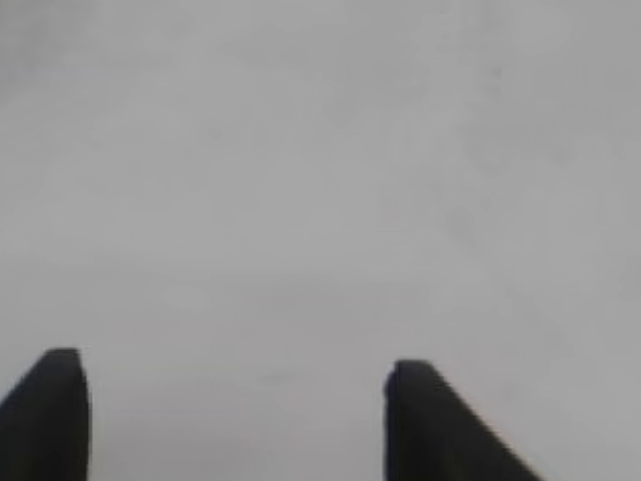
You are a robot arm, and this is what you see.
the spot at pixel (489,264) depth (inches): 16.0
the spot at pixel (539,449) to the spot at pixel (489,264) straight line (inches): 2.9
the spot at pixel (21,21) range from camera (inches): 19.1
